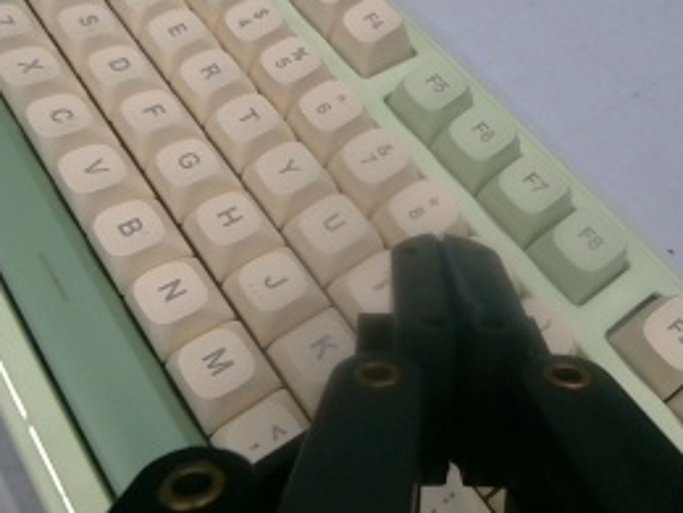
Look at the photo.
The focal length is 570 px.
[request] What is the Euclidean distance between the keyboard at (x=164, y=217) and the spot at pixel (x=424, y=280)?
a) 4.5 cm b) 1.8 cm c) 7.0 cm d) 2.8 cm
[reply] c)
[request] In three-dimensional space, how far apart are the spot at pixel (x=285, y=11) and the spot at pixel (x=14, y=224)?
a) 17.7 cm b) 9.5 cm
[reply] b)
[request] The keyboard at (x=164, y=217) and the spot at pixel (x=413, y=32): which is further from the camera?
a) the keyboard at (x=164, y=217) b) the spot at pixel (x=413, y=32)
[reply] b)
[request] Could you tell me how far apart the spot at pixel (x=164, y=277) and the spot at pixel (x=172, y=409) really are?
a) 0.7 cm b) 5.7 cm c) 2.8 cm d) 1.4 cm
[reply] c)
